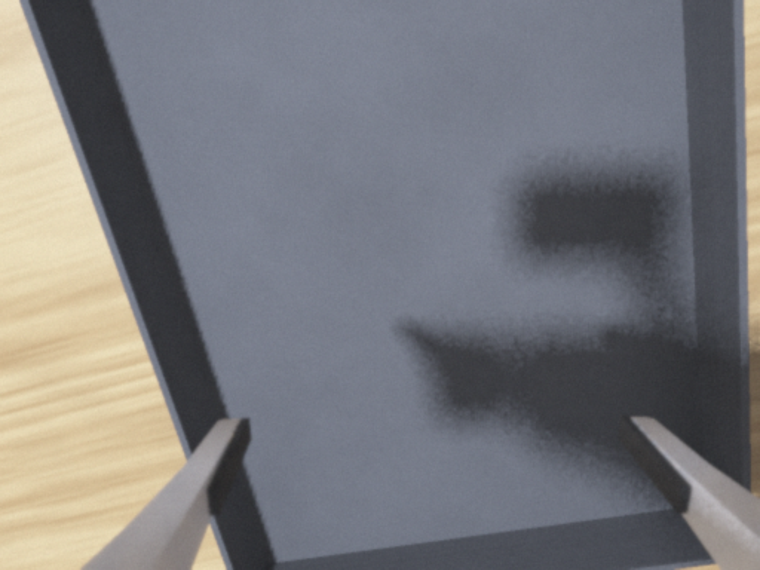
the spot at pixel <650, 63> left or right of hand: right
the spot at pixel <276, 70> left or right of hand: left
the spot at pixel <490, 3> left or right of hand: right
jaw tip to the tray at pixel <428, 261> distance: 4.3 inches
